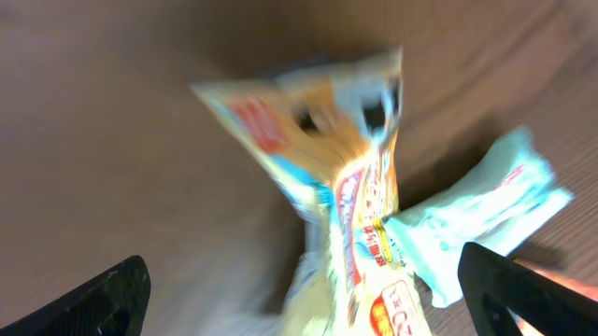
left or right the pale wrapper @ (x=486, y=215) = right
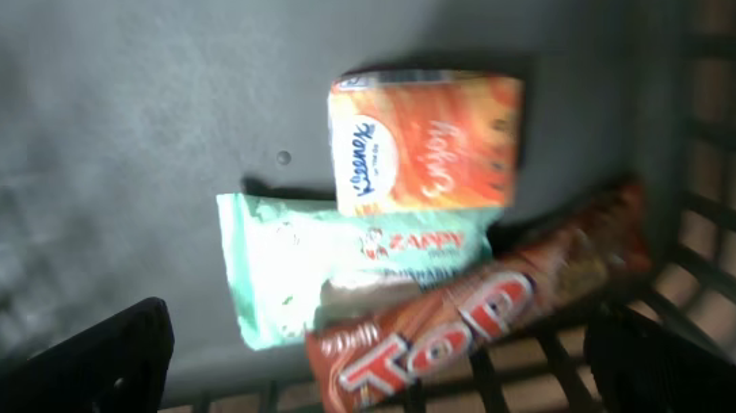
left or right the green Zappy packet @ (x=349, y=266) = left
